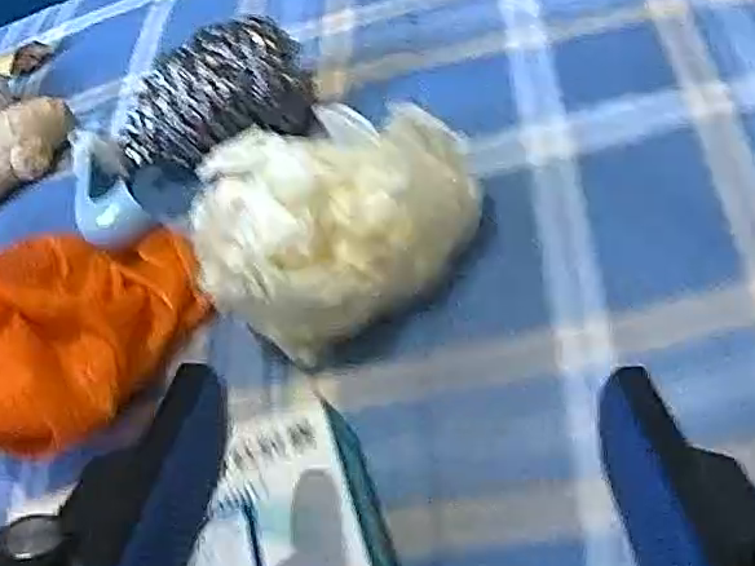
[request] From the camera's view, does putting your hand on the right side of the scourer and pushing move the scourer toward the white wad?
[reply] no
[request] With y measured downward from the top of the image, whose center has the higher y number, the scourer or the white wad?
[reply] the white wad
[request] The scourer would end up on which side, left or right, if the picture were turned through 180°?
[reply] right
